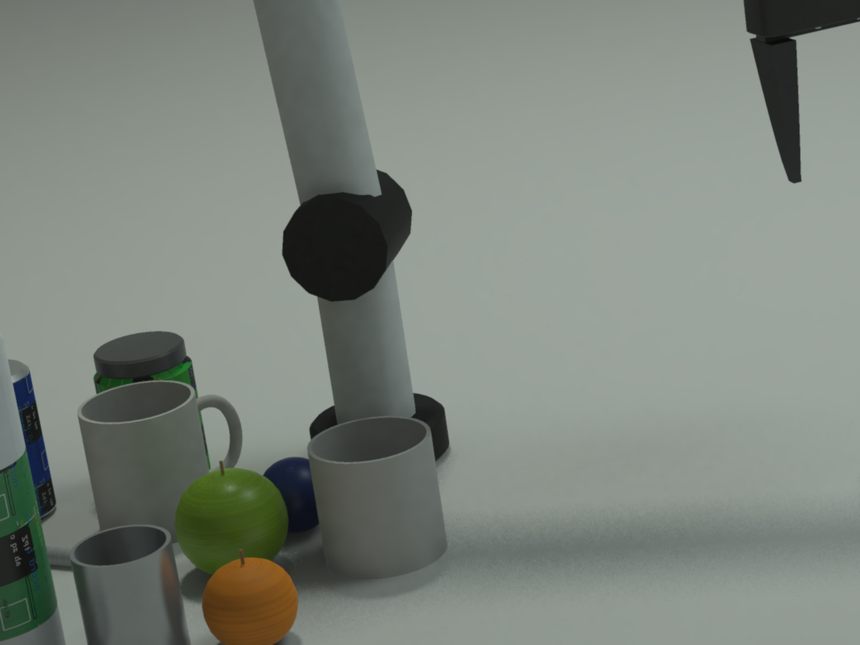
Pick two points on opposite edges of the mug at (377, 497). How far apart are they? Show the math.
True size ≈ 8.8 cm
Opposite edges: (316, 507), (438, 488)
Apparent size = √((438 − 316)² + (507 − 488)²) = 123 px
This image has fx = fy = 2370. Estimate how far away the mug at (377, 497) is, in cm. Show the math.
Depth = focal length × true size / apparent size = 2370 × 8.8 / 123 = 169.6 cm
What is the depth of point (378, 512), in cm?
165.7
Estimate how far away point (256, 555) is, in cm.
168.2
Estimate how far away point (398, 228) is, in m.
1.83
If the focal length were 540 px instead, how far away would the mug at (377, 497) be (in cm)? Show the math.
Depth = focal length × true size / apparent size = 540 × 8.8 / 123 = 38.6 cm
